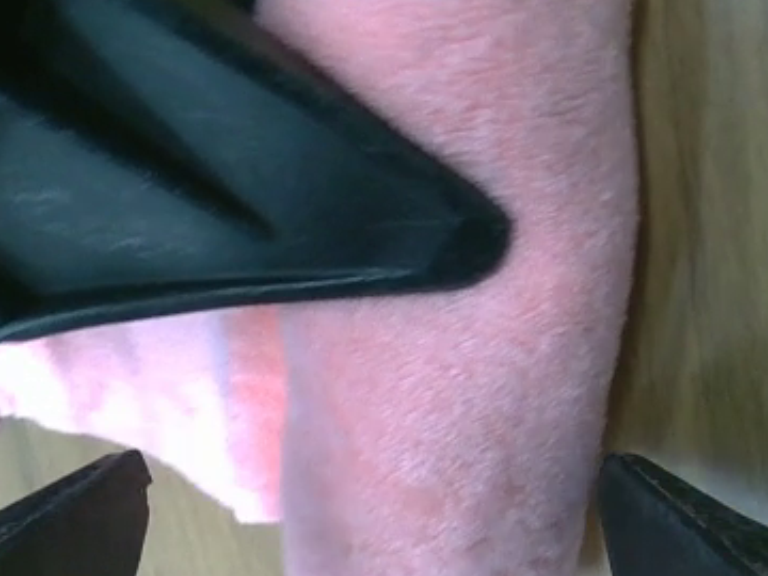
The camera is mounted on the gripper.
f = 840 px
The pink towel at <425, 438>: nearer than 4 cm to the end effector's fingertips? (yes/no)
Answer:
yes
